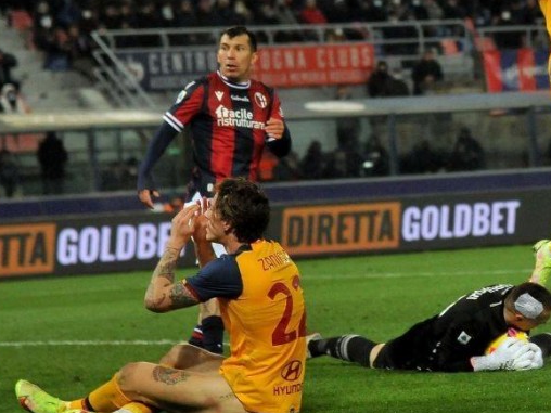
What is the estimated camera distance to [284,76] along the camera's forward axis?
96.7ft

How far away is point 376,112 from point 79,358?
14624 millimetres

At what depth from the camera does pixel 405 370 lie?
32.0 feet

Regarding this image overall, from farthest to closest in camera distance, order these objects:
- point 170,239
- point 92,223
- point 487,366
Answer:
point 92,223 → point 487,366 → point 170,239

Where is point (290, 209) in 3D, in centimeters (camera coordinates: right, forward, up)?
(21, 2098, -5)

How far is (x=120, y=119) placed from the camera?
2438 cm

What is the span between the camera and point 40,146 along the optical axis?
23518 millimetres

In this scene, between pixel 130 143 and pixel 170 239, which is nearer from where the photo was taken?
pixel 170 239

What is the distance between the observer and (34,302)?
16.9 m

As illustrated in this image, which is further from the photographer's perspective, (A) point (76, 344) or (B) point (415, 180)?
(B) point (415, 180)

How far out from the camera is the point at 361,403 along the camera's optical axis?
859cm

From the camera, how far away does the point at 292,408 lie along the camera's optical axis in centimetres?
818

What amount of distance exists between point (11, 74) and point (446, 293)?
591 inches

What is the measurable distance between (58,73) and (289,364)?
69.8 ft

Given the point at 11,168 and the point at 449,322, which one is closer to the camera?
the point at 449,322

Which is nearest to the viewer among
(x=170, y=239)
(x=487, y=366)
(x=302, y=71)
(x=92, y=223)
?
(x=170, y=239)

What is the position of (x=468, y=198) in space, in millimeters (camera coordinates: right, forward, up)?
(2774, 21530, 109)

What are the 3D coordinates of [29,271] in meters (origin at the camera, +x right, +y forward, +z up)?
(-3.29, 20.23, -0.87)

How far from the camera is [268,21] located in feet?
101

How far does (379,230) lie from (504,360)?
39.3 ft

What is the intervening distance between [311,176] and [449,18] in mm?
9273

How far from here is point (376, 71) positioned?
96.2 ft

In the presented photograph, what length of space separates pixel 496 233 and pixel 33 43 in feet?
36.3
